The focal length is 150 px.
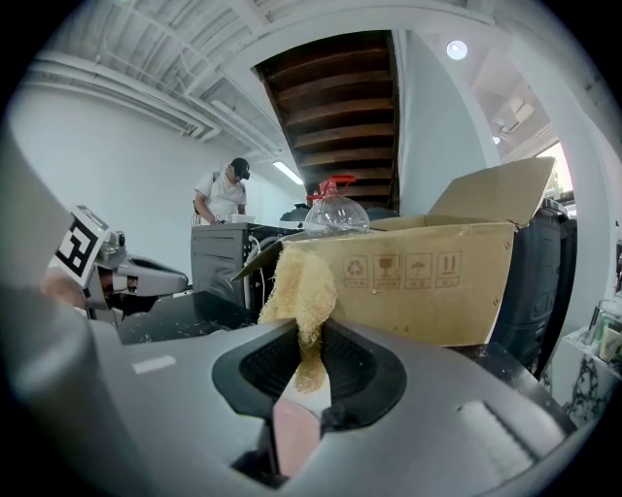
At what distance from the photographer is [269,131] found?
1982 mm

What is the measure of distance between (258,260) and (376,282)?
331 mm

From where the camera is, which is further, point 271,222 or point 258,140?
point 271,222

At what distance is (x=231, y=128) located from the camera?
1.590m

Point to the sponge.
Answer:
(303, 286)

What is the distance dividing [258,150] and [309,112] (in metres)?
1.527

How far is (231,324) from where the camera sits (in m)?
0.332

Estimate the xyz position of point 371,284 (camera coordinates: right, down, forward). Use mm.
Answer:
(119, 76, 277)

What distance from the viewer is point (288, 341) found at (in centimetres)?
8.5

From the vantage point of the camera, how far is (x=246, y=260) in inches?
24.15

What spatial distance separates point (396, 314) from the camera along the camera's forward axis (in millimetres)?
265

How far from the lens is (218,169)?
2.050m

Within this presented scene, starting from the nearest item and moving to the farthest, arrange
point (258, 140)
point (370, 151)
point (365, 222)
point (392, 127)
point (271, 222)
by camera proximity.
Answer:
point (365, 222) → point (392, 127) → point (370, 151) → point (258, 140) → point (271, 222)

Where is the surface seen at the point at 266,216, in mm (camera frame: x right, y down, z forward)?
(-1066, -702, 3326)

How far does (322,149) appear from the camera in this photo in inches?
64.12

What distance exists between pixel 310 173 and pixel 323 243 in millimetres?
2005

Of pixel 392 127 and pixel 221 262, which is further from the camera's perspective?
pixel 392 127

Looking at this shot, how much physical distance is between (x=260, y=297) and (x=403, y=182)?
198.1 cm
